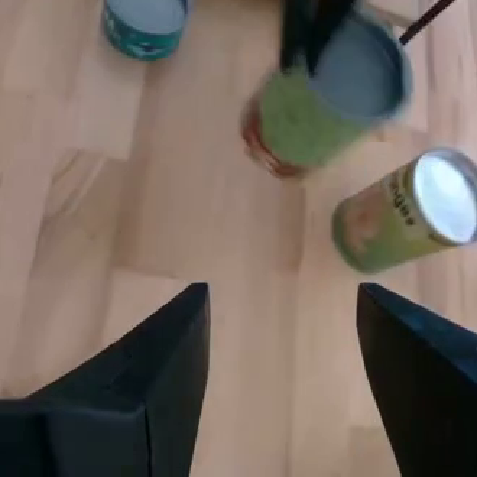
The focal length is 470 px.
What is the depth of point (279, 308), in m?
0.34
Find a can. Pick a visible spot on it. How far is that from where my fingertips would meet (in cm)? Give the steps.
Where the fingertips would meet: pixel (289, 300), depth: about 10.9 cm
Can: pixel (419, 214), depth: about 29.4 cm
Forward = object depth - fingertip depth = 29.4 - 10.9 = 18.5 cm
Right of the fingertips: about 10.0 cm
Down from the fingertips: about -2.2 cm
Total distance = sqrt(forward^2 + right^2 + down^2) = sqrt(18.5^2 + 10.0^2 + (-2.2)^2) = 21.1 cm
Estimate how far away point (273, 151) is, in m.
0.25
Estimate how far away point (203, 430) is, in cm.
29.8
